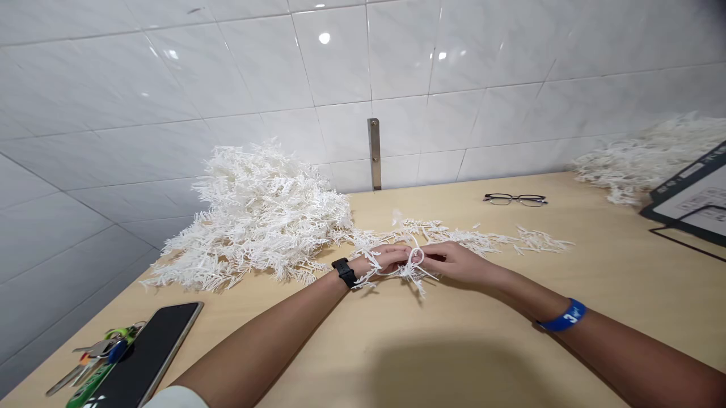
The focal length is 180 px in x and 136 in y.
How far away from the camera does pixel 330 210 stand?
0.383 metres

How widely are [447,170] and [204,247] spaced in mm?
761

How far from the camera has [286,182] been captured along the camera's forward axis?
0.355m

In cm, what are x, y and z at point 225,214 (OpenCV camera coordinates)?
(-27.2, 2.2, 37.8)

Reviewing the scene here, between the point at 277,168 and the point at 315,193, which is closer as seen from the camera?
the point at 277,168

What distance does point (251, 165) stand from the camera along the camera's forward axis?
1.148 feet

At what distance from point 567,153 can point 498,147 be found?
0.278 m

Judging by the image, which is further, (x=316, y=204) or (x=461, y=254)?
(x=316, y=204)

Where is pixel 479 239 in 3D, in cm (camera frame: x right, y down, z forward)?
(27.7, 9.8, 39.9)

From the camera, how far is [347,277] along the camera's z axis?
11.58 inches

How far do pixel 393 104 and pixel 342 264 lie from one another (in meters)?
0.539

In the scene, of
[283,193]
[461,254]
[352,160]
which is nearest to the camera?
[461,254]

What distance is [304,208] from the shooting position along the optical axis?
0.370m

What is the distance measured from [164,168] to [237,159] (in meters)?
0.404

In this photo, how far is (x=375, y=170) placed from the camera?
0.625m

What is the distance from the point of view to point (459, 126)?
53.8 centimetres

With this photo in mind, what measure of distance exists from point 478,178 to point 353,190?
47.7 centimetres

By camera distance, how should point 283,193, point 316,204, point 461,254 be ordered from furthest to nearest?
point 316,204 → point 283,193 → point 461,254

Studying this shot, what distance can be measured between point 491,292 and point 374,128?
55.1cm

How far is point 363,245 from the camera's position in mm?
387

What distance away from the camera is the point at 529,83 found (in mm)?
455

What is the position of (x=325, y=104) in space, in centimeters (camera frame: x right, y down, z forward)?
(-7.6, -35.2, 46.6)

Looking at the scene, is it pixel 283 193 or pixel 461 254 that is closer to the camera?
pixel 461 254
